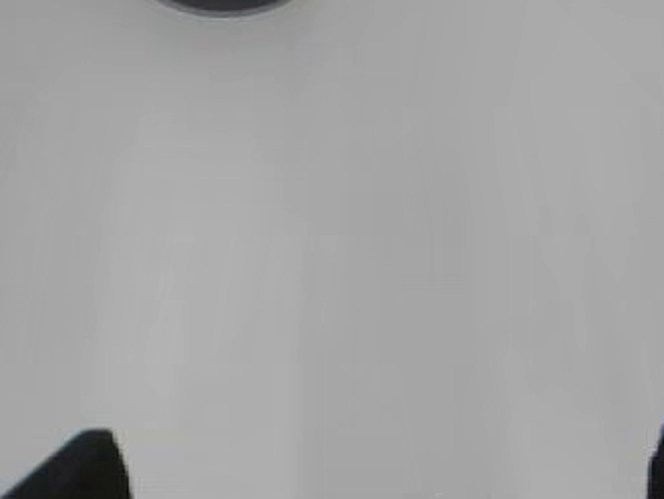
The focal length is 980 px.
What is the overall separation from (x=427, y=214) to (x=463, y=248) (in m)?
0.021

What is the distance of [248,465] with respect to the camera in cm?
30.9

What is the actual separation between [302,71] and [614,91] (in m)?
0.131

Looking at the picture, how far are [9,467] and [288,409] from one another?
8.6cm

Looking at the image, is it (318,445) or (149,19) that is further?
(149,19)

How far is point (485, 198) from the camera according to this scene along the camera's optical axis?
37.6 cm

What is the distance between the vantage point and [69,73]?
0.418 m

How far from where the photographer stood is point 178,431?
31.6 centimetres

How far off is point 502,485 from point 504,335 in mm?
56

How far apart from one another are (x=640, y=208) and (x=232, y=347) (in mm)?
164

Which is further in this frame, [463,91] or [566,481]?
[463,91]

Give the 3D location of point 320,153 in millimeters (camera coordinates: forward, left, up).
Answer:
(390, 4, 37)

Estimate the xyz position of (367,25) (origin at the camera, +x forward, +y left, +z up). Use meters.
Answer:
(0.436, -0.016, 0.098)

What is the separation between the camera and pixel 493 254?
0.359 metres

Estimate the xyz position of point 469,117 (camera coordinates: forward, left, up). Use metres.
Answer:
(0.402, -0.056, 0.054)

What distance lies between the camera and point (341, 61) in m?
0.423

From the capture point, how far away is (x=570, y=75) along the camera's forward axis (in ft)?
1.368

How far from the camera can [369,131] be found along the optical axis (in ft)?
1.303

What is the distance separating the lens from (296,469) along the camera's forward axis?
12.11 inches

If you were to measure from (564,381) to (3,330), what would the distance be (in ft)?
0.621

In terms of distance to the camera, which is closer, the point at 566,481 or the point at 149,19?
the point at 566,481
